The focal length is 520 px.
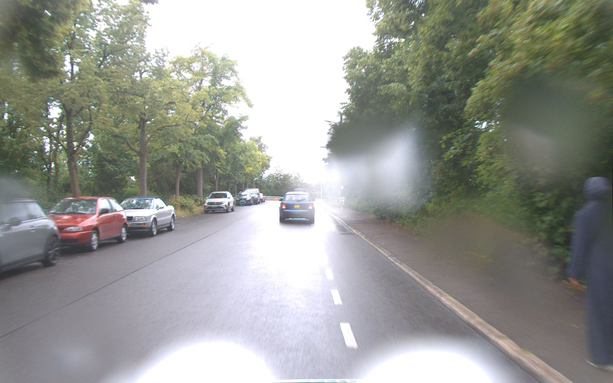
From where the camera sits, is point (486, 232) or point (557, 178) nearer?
point (557, 178)

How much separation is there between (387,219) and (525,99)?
59.9 ft

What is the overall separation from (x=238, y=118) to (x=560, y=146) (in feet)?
113

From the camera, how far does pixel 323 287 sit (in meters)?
8.41

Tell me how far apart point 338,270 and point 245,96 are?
105 ft

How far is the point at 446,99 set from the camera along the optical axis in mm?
14404

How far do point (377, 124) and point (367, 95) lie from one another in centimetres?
101

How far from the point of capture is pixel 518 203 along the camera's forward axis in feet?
28.7

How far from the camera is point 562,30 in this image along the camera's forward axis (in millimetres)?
5435

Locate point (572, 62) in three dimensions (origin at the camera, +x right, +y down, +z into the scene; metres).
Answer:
(2.84, -1.31, 5.60)

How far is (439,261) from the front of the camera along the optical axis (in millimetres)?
10671

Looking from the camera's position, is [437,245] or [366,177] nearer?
[437,245]

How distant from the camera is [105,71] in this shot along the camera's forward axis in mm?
17332

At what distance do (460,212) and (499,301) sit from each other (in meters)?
6.52

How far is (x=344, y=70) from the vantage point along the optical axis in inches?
754

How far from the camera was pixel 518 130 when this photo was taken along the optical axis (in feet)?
27.2

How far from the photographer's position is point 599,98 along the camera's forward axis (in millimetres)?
5146

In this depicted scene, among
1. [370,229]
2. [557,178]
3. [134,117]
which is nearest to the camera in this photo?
[557,178]

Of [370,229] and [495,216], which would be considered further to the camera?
[370,229]

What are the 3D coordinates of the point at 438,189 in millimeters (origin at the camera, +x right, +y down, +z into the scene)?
(4349, 45, 17599)

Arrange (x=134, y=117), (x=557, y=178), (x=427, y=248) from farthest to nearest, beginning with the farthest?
(x=134, y=117) > (x=427, y=248) > (x=557, y=178)

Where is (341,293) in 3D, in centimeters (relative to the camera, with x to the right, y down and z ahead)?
(46, 153, 788)

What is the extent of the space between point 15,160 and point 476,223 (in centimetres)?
1953
